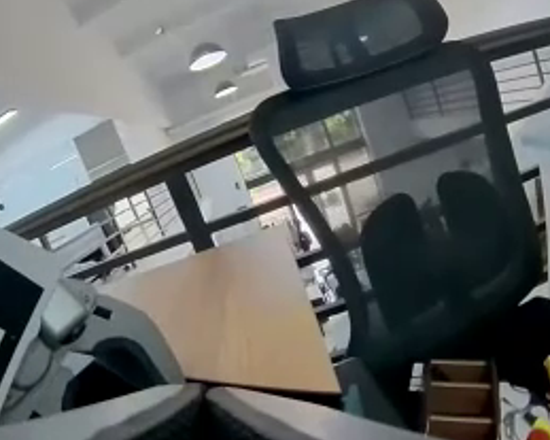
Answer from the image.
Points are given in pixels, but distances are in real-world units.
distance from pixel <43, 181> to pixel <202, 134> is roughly 558.9 centimeters
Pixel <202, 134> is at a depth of 74.2 centimeters.
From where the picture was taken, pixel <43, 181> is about 472.3 centimeters away.
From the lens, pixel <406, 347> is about 59.4 centimeters away.
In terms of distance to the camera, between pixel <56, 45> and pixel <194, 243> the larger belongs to pixel <56, 45>.
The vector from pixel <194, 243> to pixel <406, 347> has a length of 56.0 centimeters.
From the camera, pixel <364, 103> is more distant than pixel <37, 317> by 47.8 centimeters.
